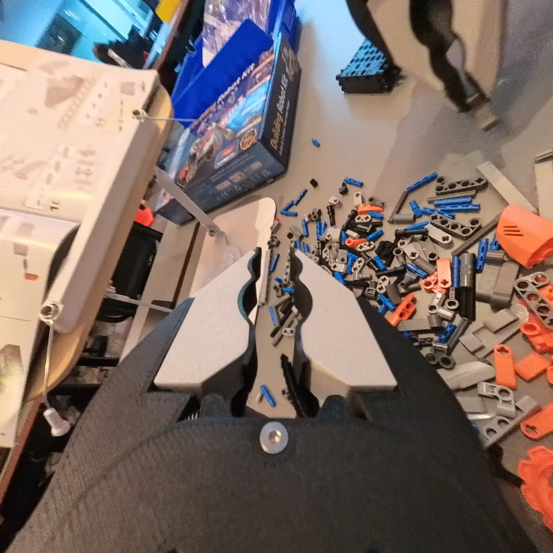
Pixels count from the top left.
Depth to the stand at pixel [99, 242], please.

19.3 centimeters

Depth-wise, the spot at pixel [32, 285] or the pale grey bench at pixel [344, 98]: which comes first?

the spot at pixel [32, 285]

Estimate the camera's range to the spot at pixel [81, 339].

18.9 centimeters

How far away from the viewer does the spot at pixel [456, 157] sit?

19.4 centimeters

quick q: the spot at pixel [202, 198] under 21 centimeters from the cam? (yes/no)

no

